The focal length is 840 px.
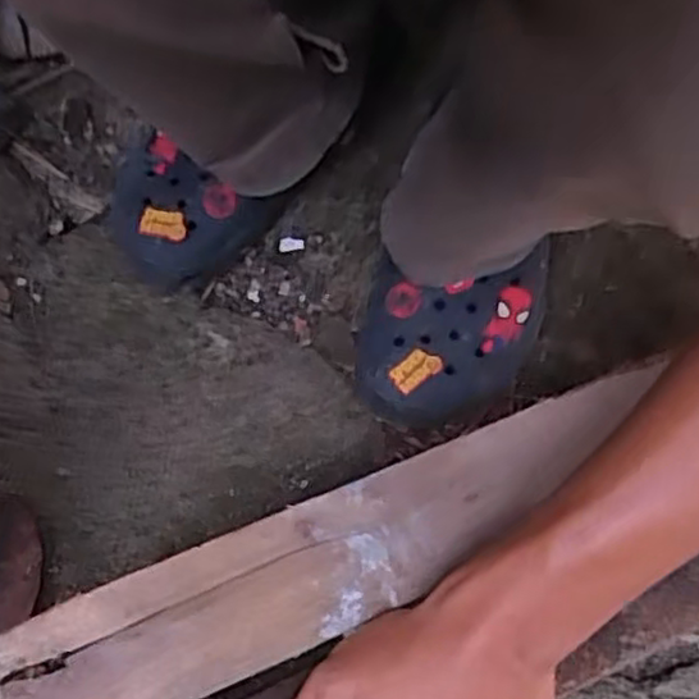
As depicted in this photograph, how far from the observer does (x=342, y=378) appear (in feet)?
1.87

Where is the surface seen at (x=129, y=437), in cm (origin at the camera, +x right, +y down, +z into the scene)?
(-14.5, 5.9, 53.0)

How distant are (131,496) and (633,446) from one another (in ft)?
1.01

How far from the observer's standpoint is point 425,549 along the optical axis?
40.1 centimetres

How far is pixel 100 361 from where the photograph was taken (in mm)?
552

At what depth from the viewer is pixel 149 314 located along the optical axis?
22.40 inches

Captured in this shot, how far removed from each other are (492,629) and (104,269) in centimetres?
37.0

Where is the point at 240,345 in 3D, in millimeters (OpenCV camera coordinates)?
(-76, 0, 565)

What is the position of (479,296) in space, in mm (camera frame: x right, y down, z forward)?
(76, -28, 546)

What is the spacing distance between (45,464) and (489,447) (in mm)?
277

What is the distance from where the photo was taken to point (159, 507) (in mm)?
509

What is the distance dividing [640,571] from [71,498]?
1.084 ft

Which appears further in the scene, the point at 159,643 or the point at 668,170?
the point at 159,643

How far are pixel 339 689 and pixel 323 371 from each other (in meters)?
0.26

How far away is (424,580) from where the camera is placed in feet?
1.29

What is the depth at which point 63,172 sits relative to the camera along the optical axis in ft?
2.00

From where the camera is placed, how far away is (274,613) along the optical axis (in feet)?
1.22

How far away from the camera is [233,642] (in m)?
0.36

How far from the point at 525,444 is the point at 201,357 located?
0.23 metres
